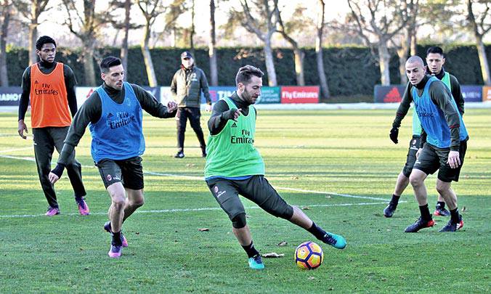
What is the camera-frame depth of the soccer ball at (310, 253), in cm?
747.7
